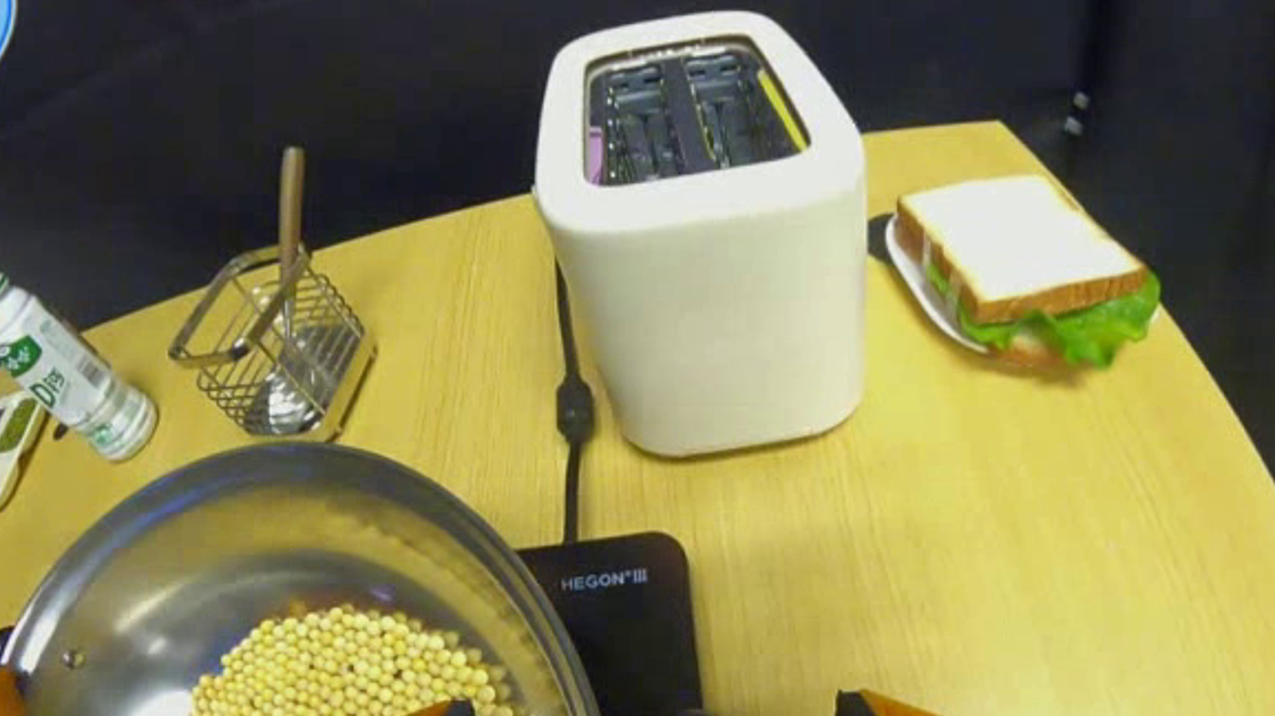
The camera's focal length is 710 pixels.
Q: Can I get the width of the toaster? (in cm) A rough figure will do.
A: 11
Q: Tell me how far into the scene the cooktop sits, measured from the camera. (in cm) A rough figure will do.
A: 24
